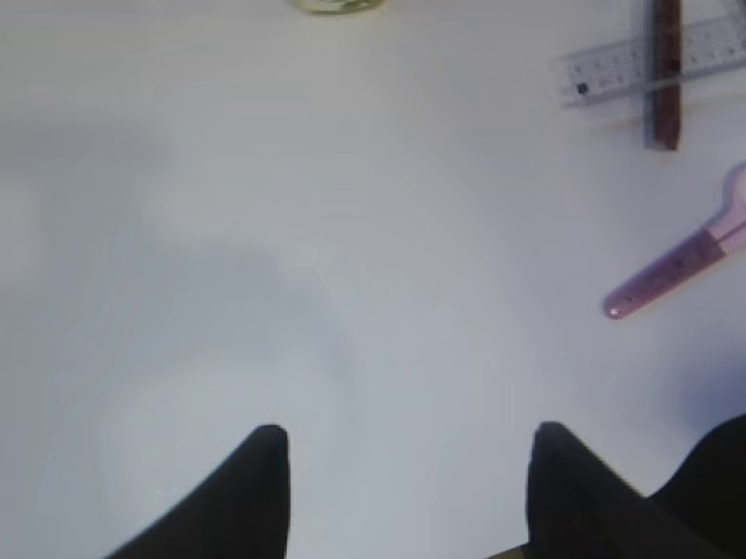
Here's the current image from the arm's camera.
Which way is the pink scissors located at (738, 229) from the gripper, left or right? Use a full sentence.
To grasp the pink scissors located at (738, 229), the jaws have to slide right.

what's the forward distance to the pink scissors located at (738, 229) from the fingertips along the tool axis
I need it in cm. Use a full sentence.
Counting only the direction the gripper points, the pink scissors located at (738, 229) are ahead of the jaw tips by 24.7 centimetres.

